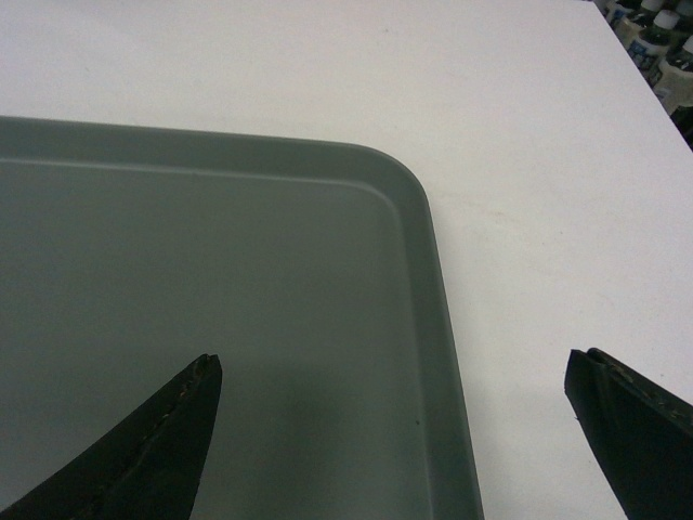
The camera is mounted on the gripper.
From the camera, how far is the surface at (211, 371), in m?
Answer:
0.09 m
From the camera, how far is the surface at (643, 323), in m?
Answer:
0.19 m
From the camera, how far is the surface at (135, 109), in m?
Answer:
0.24 m
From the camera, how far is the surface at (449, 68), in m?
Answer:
0.31 m
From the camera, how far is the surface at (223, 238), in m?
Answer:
0.19 m
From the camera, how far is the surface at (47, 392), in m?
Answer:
0.14 m
